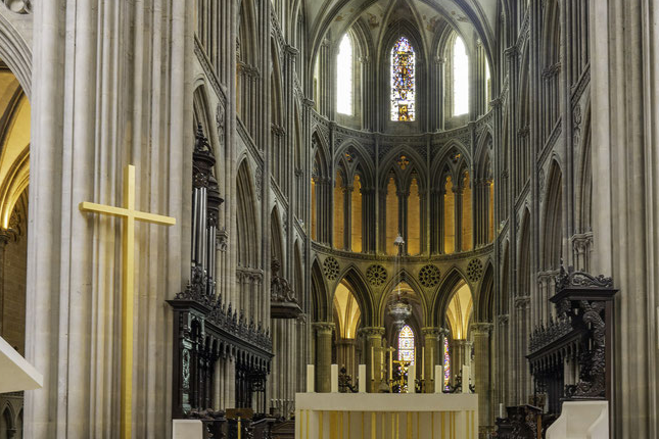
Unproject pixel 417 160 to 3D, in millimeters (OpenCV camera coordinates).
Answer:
(3829, -2560, 46649)

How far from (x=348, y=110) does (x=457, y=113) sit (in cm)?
473

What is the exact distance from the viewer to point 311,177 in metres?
42.1

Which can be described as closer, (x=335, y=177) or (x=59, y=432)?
(x=59, y=432)

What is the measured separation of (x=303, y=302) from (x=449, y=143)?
10525 millimetres

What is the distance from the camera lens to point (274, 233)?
34.2 meters

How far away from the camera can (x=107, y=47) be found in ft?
53.4

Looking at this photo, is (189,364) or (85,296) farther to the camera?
(189,364)

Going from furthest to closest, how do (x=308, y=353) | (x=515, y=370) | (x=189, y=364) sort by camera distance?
(x=308, y=353)
(x=515, y=370)
(x=189, y=364)

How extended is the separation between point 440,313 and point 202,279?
26.6 meters

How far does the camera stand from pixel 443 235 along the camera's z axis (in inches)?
1816

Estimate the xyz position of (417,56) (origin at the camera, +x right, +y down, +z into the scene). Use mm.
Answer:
(3900, -7229, 47556)

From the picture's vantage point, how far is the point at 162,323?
17.5m

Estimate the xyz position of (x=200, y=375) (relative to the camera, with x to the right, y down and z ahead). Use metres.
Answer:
(-2.43, 2.94, 20.31)

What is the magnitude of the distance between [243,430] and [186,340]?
11.6 feet

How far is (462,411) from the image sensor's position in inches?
387

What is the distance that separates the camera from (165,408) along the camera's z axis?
17.4 meters

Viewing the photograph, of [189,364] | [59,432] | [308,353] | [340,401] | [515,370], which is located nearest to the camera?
[340,401]

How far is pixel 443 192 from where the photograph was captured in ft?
152

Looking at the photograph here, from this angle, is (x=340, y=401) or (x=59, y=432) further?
(x=59, y=432)

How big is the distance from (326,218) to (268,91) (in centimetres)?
1370

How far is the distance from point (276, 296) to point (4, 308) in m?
8.56

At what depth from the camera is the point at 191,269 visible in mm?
19328
